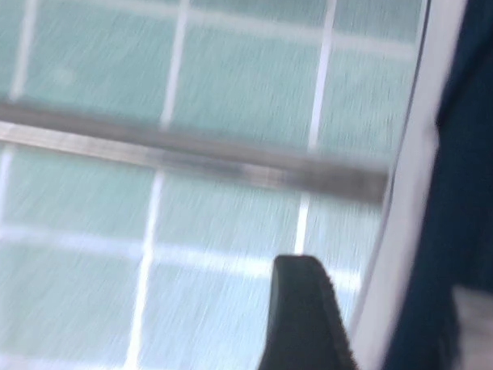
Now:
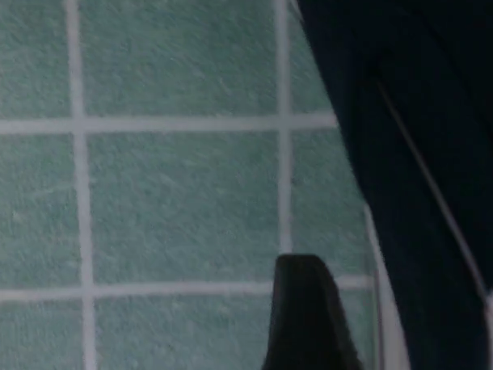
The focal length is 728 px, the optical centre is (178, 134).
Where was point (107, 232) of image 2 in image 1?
out of view
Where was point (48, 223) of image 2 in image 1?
out of view
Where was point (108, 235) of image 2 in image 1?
out of view
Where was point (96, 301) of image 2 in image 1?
out of view
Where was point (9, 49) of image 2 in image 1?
out of view
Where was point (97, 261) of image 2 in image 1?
out of view
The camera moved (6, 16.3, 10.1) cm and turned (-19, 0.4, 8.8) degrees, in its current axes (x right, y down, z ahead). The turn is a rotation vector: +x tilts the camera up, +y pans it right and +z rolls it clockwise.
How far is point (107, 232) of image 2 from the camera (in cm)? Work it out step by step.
In image 1: out of view, so can't triangulate
Depth ≈ 17.5 cm
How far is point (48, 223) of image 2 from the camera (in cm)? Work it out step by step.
In image 1: out of view, so can't triangulate
Depth ≈ 17.3 cm
